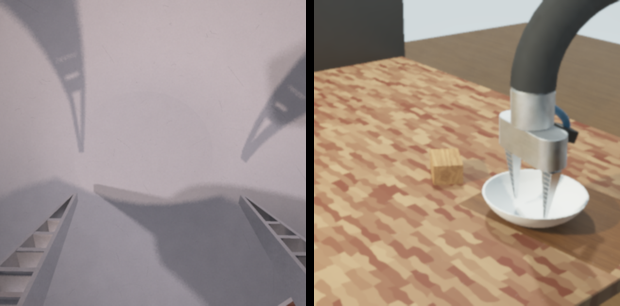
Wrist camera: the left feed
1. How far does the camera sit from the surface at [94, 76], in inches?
4.6 inches
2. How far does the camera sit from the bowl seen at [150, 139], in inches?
5.3 inches
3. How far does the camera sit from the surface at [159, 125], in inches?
5.2 inches
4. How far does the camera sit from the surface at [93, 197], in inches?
5.7 inches
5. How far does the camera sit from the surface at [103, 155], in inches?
5.3 inches
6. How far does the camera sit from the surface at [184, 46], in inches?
4.4 inches
